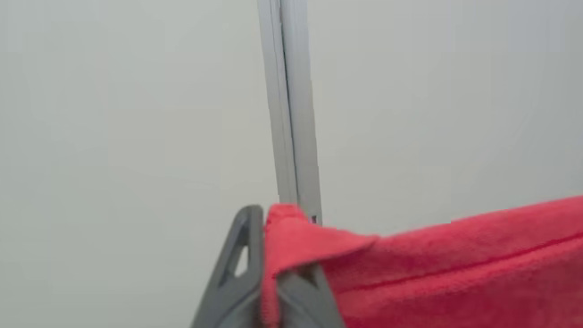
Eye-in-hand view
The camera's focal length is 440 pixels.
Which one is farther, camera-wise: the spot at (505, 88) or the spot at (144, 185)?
Of the spot at (505, 88) and the spot at (144, 185), the camera is farther from the spot at (505, 88).

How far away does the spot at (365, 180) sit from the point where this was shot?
Along the camera's viewing axis, the spot at (365, 180) is 0.720 m out.

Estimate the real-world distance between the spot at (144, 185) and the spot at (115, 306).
The straight-line distance between the spot at (144, 185) and the spot at (115, 306) is 0.199 m.

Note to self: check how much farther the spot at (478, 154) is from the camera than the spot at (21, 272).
The distance from the camera to the spot at (478, 154) minus the distance to the spot at (21, 272) comes out to 0.127 m.

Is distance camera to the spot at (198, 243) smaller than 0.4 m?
nope

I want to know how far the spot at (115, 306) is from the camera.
The distance between the lens and the spot at (115, 306) is 0.660 m.

